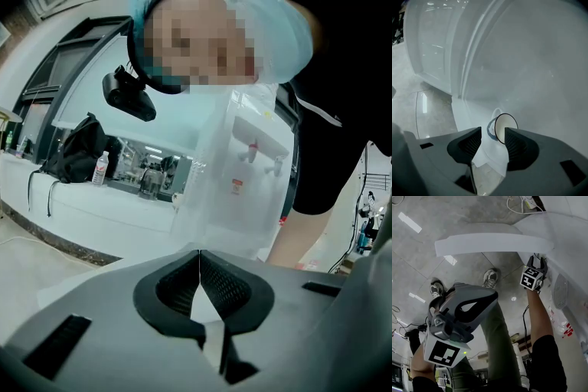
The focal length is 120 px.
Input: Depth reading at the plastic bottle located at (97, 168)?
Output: 0.626m
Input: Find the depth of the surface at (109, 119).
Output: 0.748m
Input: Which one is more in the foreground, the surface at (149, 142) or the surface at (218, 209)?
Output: the surface at (218, 209)
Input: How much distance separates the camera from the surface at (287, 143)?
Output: 0.345m
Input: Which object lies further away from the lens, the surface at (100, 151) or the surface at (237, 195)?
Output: the surface at (100, 151)
